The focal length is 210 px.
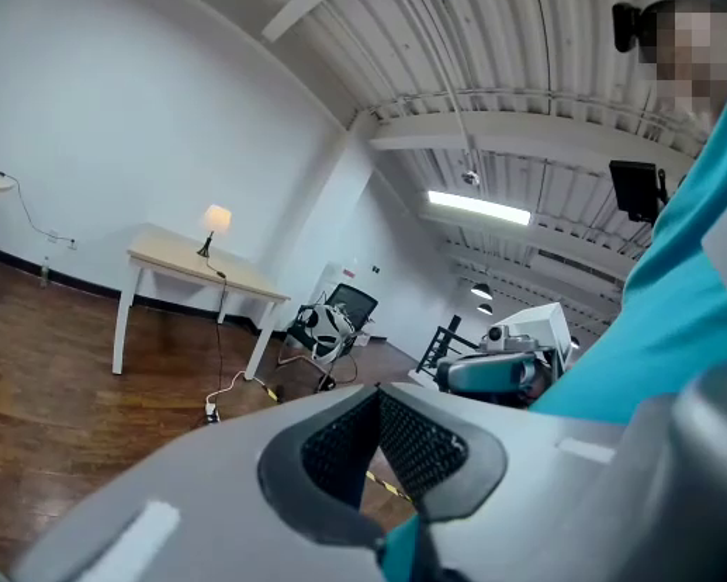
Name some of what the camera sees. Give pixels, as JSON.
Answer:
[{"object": "lamp", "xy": [218, 220]}]

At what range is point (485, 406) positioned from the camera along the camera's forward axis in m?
0.079

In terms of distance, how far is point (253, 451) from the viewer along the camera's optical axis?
0.177 feet

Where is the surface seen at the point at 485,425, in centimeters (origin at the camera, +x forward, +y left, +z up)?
(6.6, -4.6, -5.0)

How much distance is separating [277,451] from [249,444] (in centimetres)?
1.1

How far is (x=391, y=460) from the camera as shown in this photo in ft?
0.315

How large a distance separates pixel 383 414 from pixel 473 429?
48 millimetres

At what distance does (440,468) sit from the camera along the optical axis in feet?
0.212

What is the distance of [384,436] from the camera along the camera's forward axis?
10.0 centimetres

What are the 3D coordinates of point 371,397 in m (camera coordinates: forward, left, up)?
(0.099, -0.005, -0.053)

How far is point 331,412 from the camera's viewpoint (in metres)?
0.082

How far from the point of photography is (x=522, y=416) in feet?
0.222

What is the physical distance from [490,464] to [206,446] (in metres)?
0.089

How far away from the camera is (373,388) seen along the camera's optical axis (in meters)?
0.103

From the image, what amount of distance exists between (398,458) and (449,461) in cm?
3.8
